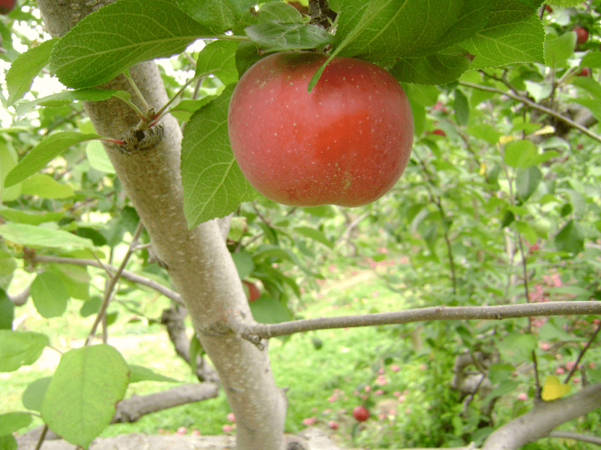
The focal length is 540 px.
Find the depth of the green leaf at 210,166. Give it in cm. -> 26.1 centimeters
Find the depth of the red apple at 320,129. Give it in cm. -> 21.5 centimeters
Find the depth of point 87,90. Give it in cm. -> 21.5 centimeters
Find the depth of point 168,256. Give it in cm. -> 35.2 centimeters
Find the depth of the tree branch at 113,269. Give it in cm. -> 44.8 centimeters
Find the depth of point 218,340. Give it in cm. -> 39.3 centimeters
